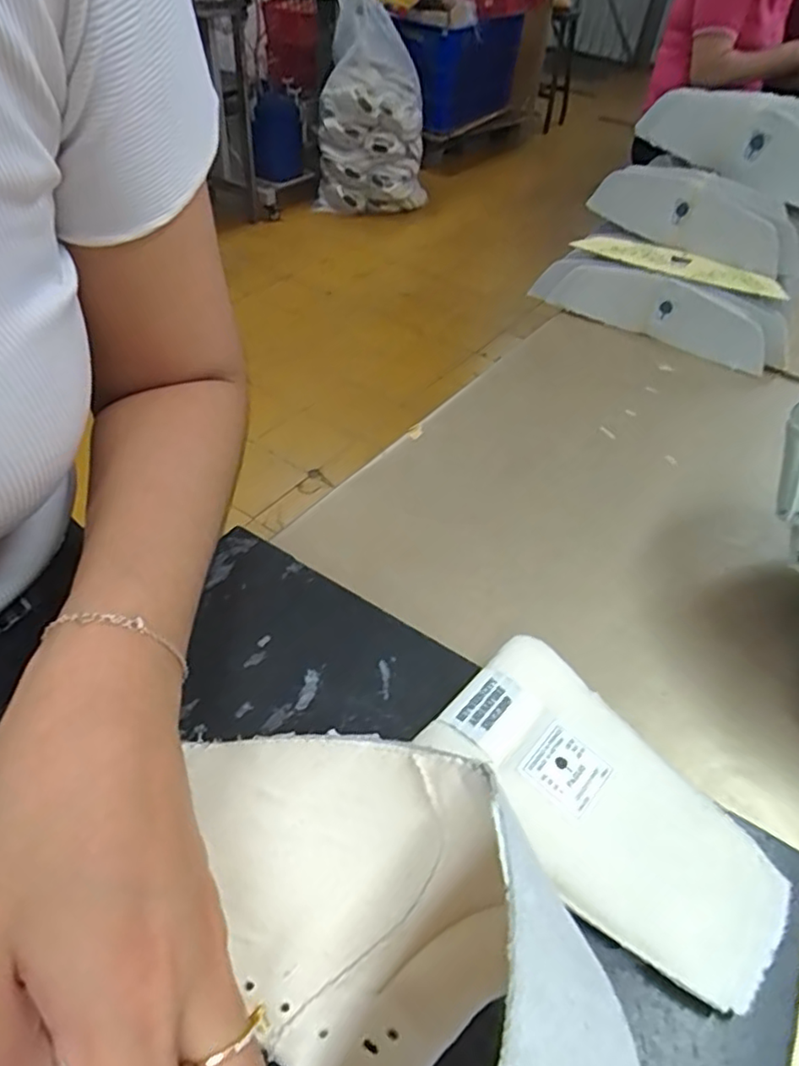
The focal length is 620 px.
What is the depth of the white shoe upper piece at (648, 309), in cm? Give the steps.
Edges: (546, 271), (766, 348)
Real size ≈ 21.6 cm
Size in pixels = √((766 − 546)² + (348 − 271)²) = 233 px
Distance = focal length × real size / size in pixels = 620 × 21.6 / 233 = 57.5 cm
